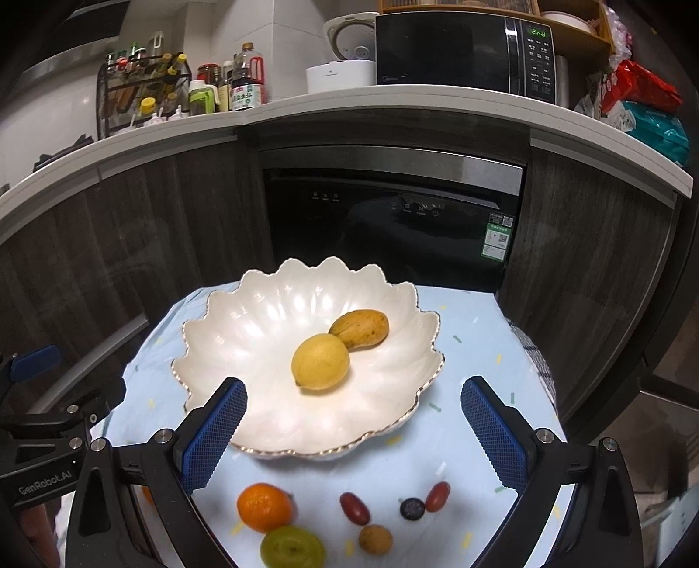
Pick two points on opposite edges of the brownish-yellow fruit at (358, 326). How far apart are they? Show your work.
True span ~ 4.7 cm
Edge pixels: (356, 310), (362, 349)
Span in the image = sqrt((362 - 356)**2 + (349 - 310)**2) = 39 px
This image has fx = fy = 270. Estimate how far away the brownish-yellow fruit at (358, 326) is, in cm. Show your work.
Distance from the camera = focal length * true span / span in the image = 270 * 4.7 / 39 = 32.5 cm
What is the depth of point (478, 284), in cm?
48.3
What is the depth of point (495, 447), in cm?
7.3
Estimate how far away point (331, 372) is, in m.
0.254
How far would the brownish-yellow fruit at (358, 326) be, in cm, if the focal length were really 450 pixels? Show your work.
Distance from the camera = focal length * true span / span in the image = 450 * 4.7 / 39 = 54.2 cm
